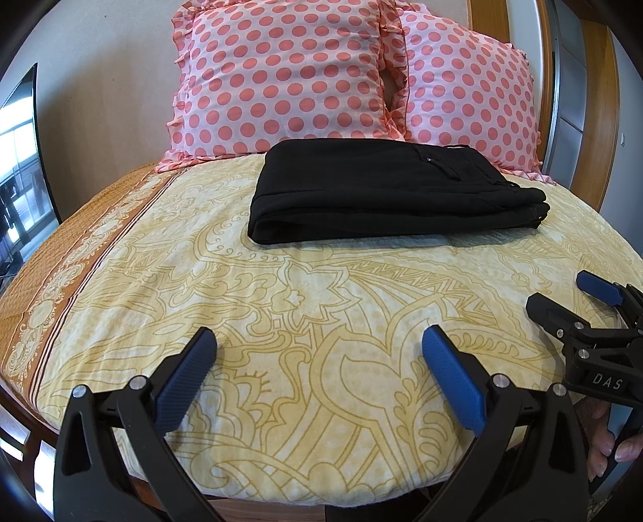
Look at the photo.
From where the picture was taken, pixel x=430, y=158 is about 28.5 cm away.
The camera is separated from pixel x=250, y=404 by 8.8 cm.
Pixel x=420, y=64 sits 36.6 cm from the camera.
